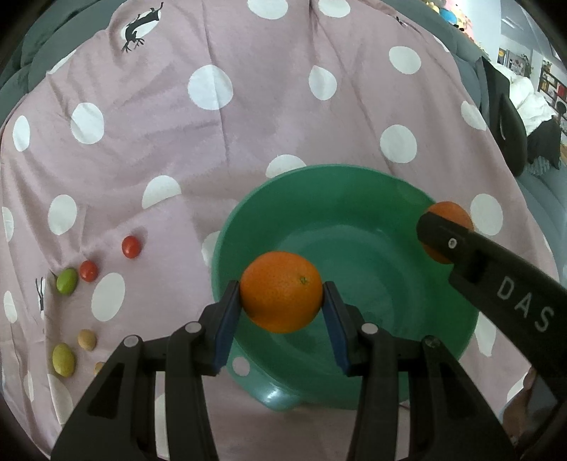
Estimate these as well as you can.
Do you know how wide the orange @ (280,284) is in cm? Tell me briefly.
Best guess: 4.1cm.

